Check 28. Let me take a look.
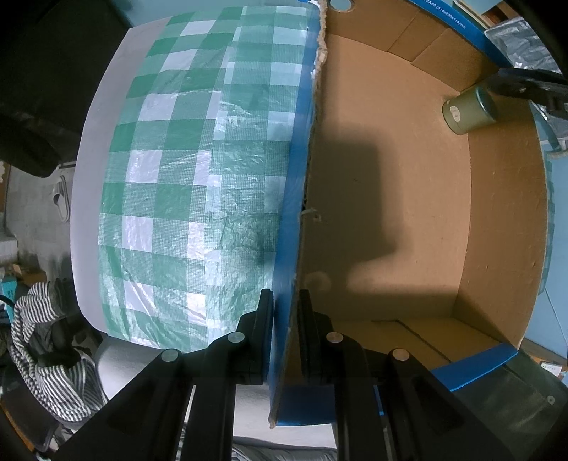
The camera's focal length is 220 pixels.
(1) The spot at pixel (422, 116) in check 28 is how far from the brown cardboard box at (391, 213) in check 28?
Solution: Approximately 0.120 m
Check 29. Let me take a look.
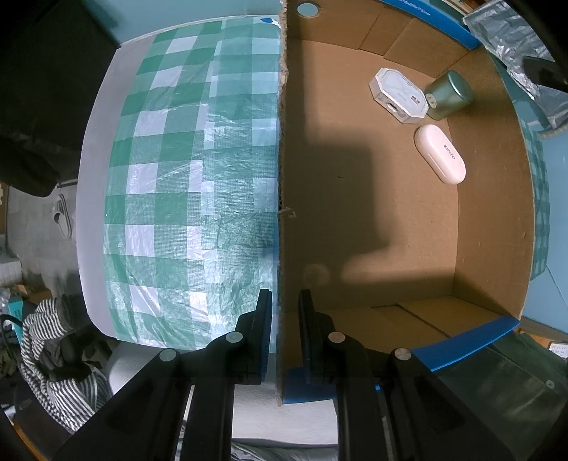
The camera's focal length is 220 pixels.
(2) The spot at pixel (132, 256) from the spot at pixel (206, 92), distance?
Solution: Approximately 0.175 m
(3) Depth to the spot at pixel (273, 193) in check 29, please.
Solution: Approximately 0.179 m
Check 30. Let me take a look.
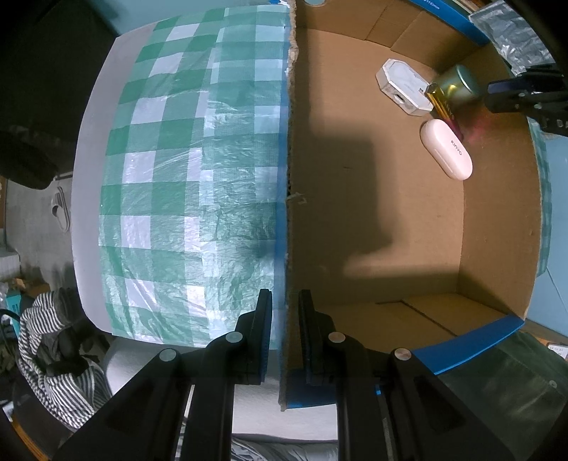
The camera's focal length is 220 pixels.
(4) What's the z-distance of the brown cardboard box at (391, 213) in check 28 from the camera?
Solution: Approximately 0.174 m
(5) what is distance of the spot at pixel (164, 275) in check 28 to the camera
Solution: Approximately 0.164 m
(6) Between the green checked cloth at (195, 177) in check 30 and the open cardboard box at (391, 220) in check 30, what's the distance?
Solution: Approximately 0.174 m
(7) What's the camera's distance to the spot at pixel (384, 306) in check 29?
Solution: Approximately 0.192 m
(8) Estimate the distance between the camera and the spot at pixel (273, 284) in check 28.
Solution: Approximately 0.160 m
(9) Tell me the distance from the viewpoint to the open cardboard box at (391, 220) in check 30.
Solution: Approximately 0.181 m
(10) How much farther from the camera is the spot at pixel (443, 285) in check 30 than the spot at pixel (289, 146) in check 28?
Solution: 0.032 m
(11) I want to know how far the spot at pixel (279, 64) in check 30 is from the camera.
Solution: Approximately 0.158 m
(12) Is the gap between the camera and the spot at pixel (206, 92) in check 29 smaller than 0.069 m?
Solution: No
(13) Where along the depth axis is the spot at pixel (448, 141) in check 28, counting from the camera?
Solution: Approximately 0.173 m
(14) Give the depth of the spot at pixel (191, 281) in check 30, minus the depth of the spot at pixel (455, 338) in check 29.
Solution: 0.067 m
